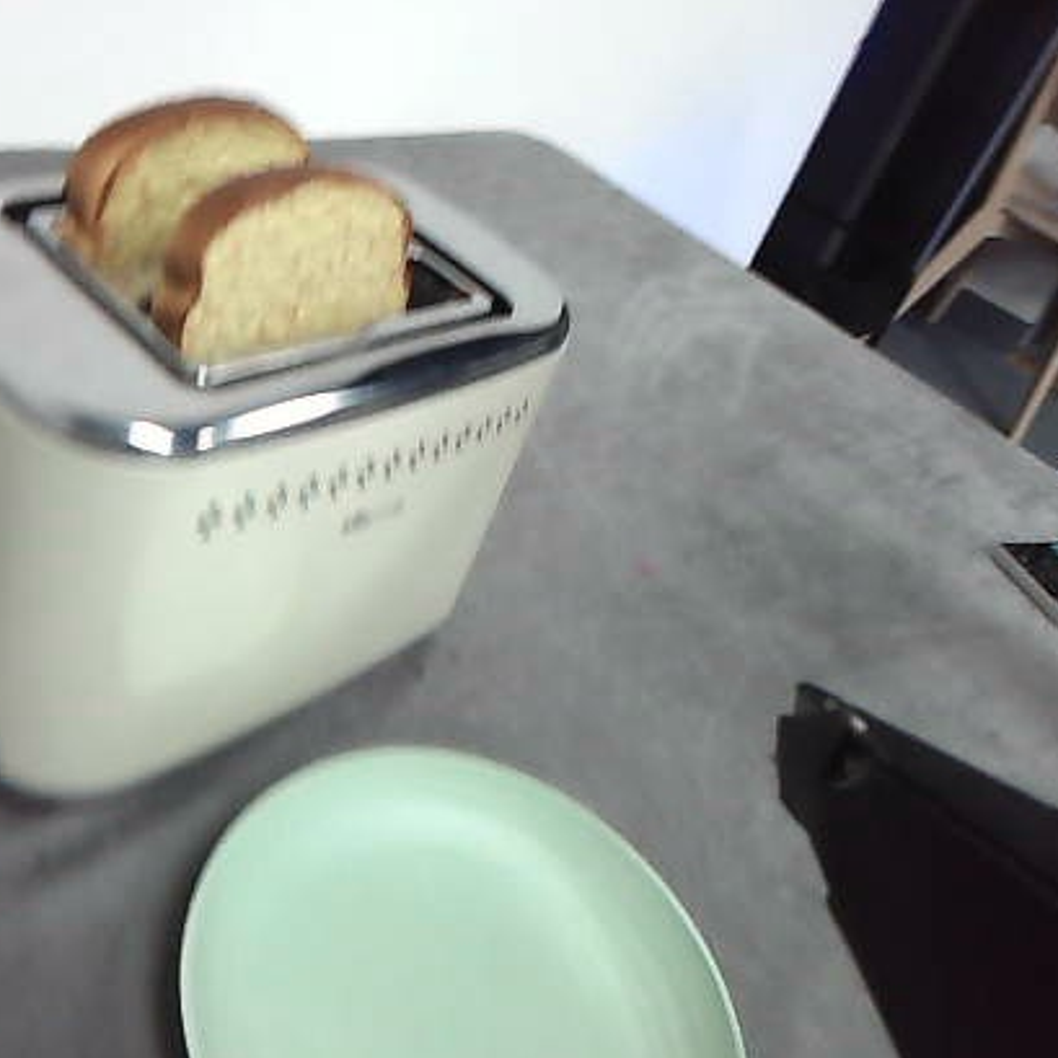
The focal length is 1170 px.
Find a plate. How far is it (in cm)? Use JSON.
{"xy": [420, 929], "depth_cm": 43.2}
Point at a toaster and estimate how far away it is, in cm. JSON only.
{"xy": [140, 541], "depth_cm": 35.6}
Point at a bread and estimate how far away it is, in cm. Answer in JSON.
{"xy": [288, 257], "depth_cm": 39.3}
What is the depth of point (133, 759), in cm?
43.0
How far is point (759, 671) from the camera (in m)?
0.623
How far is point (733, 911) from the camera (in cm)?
48.8
